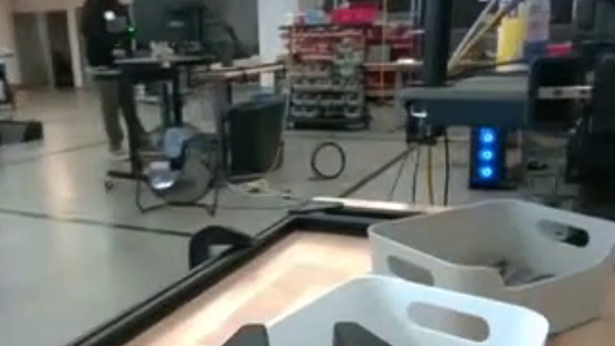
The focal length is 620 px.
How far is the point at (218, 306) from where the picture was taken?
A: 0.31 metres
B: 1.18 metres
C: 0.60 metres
C
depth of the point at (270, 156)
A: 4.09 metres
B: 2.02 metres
A
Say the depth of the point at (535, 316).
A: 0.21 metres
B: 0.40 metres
B
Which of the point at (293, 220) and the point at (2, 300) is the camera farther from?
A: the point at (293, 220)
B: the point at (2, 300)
B
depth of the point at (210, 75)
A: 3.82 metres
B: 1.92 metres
A
